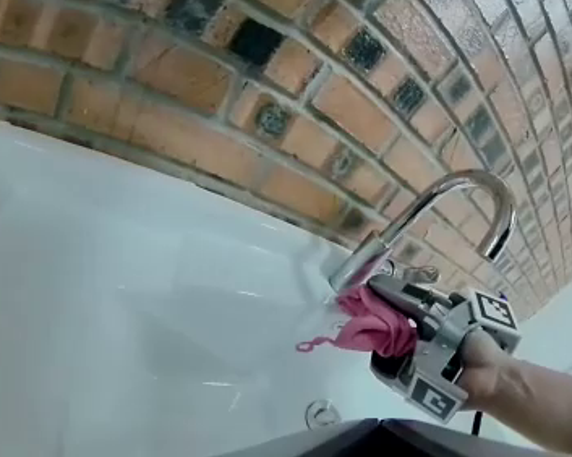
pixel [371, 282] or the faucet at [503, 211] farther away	pixel [371, 282]
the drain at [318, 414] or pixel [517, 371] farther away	drain at [318, 414]
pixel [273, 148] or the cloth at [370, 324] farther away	pixel [273, 148]
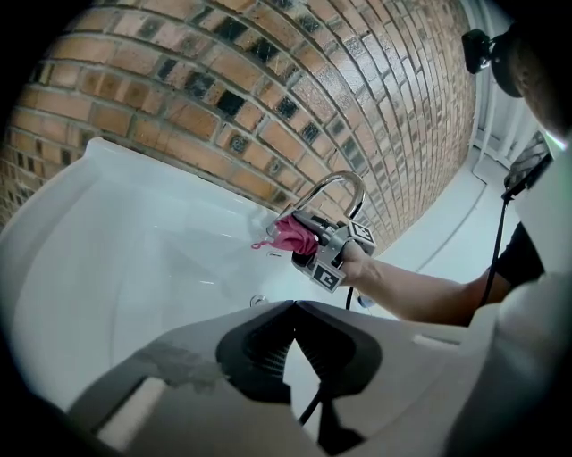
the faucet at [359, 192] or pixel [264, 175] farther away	pixel [264, 175]
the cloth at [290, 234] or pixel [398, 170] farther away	pixel [398, 170]
